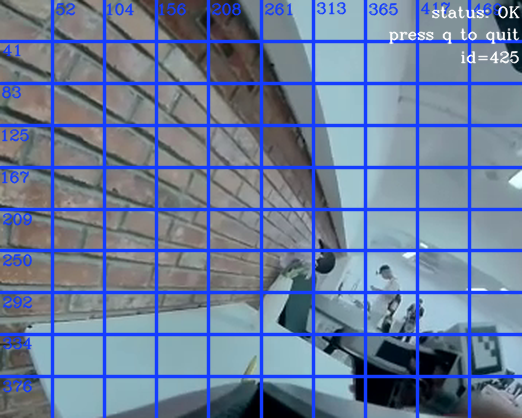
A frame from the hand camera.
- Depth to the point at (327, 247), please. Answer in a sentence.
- I'd estimate 1271 mm.
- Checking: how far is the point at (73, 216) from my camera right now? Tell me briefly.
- Estimated at 301 mm.
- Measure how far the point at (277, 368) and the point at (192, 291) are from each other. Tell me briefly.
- Best guess: 339 mm.
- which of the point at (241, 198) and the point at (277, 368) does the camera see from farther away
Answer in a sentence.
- The point at (241, 198) is the more distant one.
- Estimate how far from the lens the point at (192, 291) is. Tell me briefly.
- About 615 mm.
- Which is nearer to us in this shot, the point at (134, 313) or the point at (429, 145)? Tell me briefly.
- The point at (134, 313), it seems.
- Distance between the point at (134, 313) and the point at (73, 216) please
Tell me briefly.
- About 281 mm.
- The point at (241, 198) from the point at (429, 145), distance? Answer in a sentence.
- I get 3079 mm.
